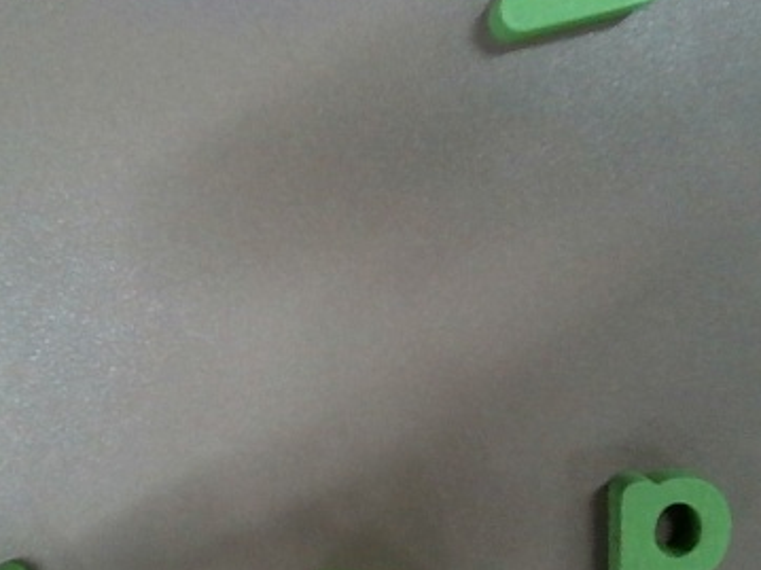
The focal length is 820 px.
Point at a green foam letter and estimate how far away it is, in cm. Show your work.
Location: (649, 564)
Opposite edges: (609, 548), (726, 548)
Size in pixels = 726 - 609 = 117 px
Real size ≈ 2.5 cm
Depth = focal length · real size / size in pixels = 820 · 2.5 / 117 = 17.5 cm
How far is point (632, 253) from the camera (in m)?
0.17
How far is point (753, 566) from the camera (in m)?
0.18
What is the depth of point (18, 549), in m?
0.18
